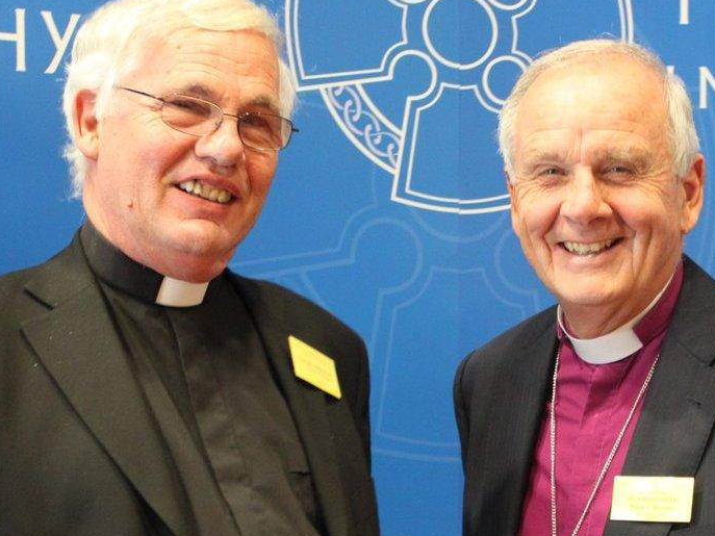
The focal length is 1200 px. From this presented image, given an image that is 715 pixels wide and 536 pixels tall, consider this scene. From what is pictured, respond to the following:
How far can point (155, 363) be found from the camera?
8.61 feet

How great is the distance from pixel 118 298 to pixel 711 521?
1.36m

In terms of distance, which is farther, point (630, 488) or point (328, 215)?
point (328, 215)

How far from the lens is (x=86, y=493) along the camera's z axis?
2.31m

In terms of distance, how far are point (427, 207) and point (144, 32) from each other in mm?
1592

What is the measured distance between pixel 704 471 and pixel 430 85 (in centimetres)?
179

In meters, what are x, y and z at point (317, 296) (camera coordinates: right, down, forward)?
(-0.13, 0.09, 3.87)

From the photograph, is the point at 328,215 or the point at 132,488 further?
the point at 328,215

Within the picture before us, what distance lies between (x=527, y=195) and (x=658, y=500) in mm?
757

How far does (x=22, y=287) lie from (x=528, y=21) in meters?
2.00

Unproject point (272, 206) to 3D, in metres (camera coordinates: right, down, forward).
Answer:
(-0.27, -0.19, 3.80)

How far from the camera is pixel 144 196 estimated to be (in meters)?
2.54

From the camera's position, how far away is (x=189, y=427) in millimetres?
2574

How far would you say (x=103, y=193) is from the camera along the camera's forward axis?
2596 millimetres

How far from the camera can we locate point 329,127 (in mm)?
3843

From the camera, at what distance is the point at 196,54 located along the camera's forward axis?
254cm

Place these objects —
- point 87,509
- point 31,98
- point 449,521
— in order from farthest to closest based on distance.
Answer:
point 449,521 > point 31,98 > point 87,509

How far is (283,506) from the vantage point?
2.58 metres

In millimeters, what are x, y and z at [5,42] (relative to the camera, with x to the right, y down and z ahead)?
(-977, -627, 3355)

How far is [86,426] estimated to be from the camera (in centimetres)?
237

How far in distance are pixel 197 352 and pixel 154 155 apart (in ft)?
1.53

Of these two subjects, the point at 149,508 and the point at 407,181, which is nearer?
the point at 149,508

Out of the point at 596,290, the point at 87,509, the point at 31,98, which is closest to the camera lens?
the point at 87,509
